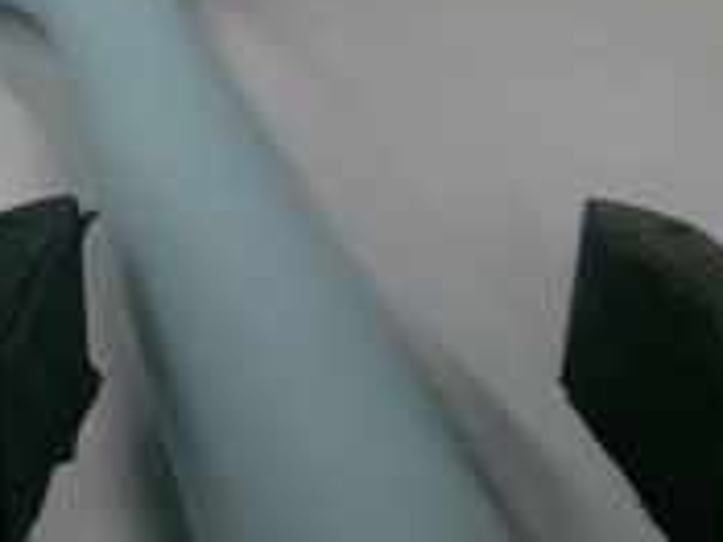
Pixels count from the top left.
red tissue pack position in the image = No red tissue pack in view.
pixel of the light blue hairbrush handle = [254, 308]
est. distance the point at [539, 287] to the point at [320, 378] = 2.0 inches.
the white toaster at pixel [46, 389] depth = White toaster not found.
